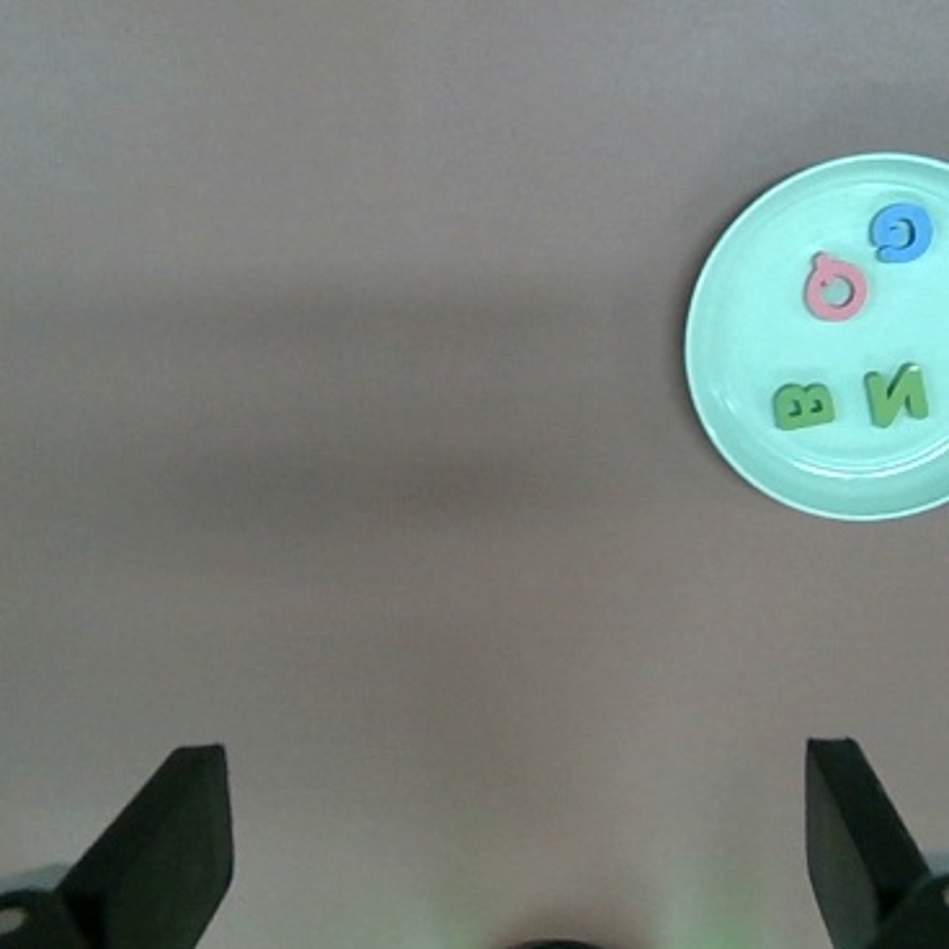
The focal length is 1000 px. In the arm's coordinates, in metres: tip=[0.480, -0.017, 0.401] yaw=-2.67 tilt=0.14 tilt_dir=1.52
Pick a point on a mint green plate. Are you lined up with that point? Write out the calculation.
Mint green plate: at (878, 310)
Where the gripper would land: (606, 336)
Error right in the picture: about 0.147 m
Error up in the picture: about 0.015 m
Picture right, in the arm's axes = (cos(yaw), sin(yaw)) = (cos(-2.67), sin(-2.67)) = (-0.891, -0.454)
Picture up, in the arm's axes = (-sin(yaw), cos(yaw)) = (0.454, -0.891)
Move = error right * picture right + error up * picture up = 0.147 * (-0.891, -0.454) + 0.015 * (0.454, -0.891) = (-0.124, -0.080) m
Target = tip + move = (0.480, -0.017) + (-0.124, -0.080) = (0.356, -0.097) m
Distance to move = sqrt((-0.124)^2 + (-0.080)^2) = 0.148 m
Lined up (within 0.02 m)? 0.148 >= 0.02, so no
